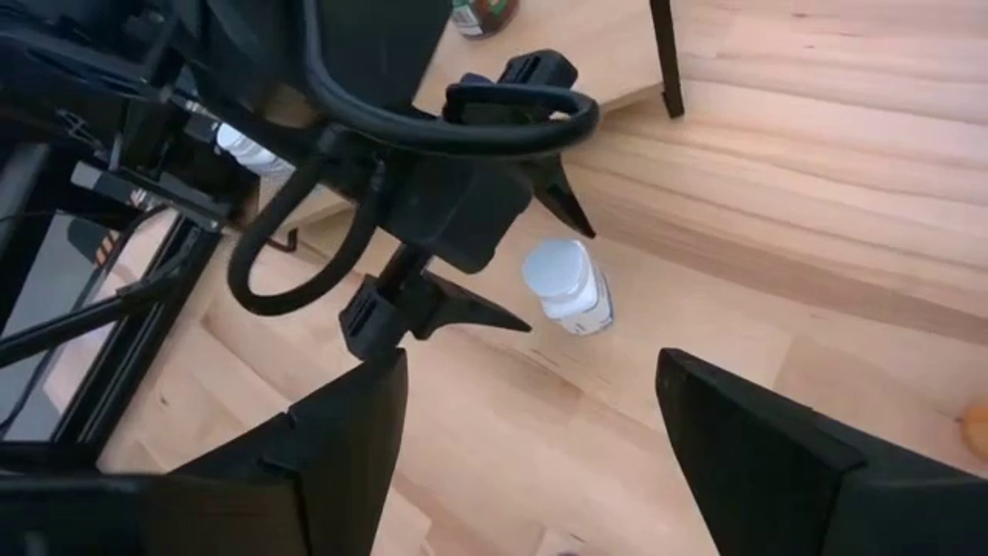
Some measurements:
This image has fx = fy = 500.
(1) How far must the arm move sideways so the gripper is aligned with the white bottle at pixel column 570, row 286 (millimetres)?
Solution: 36 mm right
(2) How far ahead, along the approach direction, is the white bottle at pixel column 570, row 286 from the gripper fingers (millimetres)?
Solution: 182 mm
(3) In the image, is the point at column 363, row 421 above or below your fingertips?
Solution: below
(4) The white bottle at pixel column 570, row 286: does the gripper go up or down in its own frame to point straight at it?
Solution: down
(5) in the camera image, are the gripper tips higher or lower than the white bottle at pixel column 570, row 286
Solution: lower
